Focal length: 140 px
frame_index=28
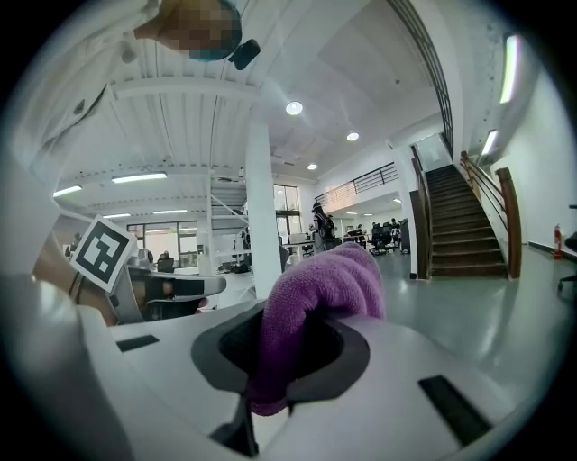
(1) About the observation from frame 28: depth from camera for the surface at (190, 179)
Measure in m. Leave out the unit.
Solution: 2.97
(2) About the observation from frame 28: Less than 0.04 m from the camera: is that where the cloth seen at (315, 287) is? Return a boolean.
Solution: False
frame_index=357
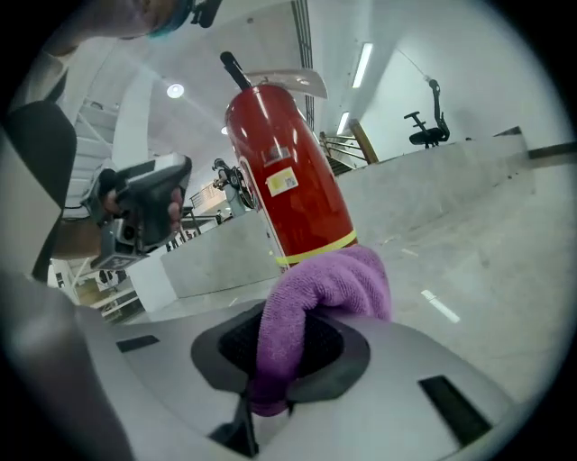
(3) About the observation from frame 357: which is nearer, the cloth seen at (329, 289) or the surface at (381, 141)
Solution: cloth seen at (329, 289)
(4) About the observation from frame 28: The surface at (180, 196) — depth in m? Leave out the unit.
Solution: 3.72
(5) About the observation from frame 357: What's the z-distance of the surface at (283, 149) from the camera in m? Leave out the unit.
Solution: 0.14
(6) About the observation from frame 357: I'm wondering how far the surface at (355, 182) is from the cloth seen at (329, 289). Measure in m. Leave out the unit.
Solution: 0.47
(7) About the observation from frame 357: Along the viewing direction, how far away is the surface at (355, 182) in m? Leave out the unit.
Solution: 0.43
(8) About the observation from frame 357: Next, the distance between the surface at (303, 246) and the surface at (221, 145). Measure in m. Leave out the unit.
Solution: 8.72
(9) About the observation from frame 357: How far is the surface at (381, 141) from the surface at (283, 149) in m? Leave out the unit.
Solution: 4.35
